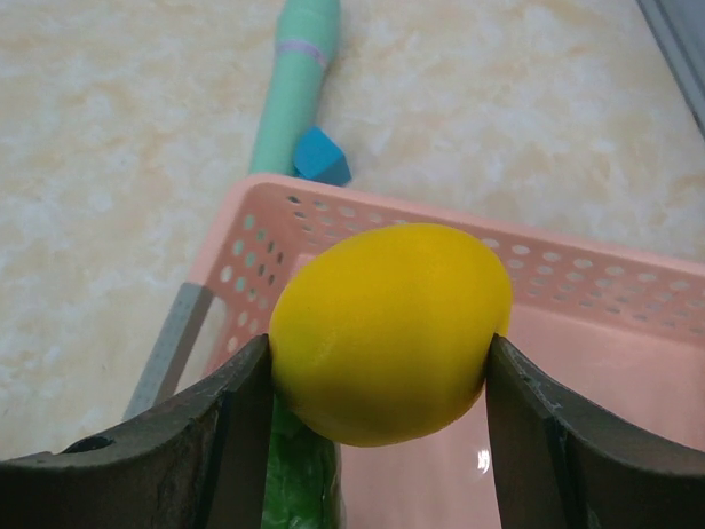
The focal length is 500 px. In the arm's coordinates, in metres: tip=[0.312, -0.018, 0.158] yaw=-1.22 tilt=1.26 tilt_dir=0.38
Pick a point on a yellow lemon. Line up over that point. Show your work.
Yellow lemon: pixel (393, 308)
Spot straight below the gripper: (385, 346)
Error right in the picture ≈ 0.006 m
Error up in the picture ≈ 0.002 m
Picture right, in the arm's axes = (cos(yaw), sin(yaw)) = (cos(-1.22), sin(-1.22)) = (0.344, -0.939)
Picture up, in the arm's axes = (-sin(yaw), cos(yaw)) = (0.939, 0.344)
Move = error right × picture right + error up × picture up = 0.006 × (0.344, -0.939) + 0.002 × (0.939, 0.344) = (0.004, -0.005) m
Goal = tip + move = (0.312, -0.018) + (0.004, -0.005) = (0.316, -0.023) m
Length of the move = √(0.004² + (-0.005)²) = 0.006 m
Lined up before moving (within 0.02 m)? 0.006 < 0.02, so yes
